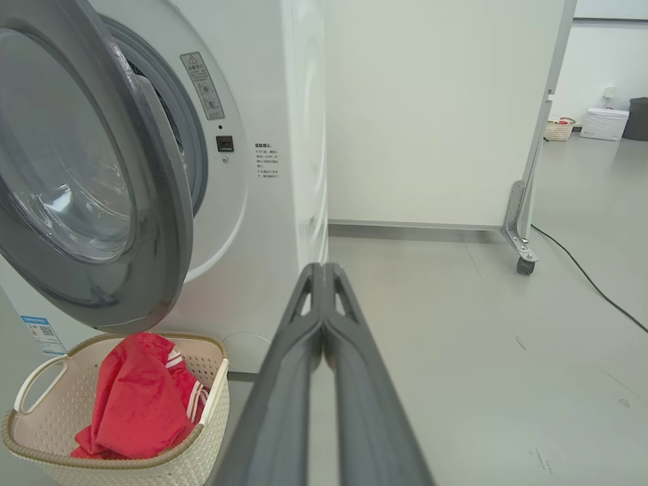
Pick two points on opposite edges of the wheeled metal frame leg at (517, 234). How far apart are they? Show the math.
Actual size ≈ 26.4 cm
Edge pixels: (511, 191), (523, 274)
Size in the image = √((523 - 511)² + (274 - 191)²) = 84 px
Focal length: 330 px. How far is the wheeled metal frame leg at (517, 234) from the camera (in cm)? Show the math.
Depth = focal length × actual size / size in the image = 330 × 26.4 / 84 = 103.7 cm
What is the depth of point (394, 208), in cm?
110.1
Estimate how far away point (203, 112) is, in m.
0.432
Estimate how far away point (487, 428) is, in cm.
57.1
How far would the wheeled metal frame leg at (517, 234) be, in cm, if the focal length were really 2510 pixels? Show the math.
Depth = focal length × actual size / size in the image = 2510 × 26.4 / 84 = 788.9 cm
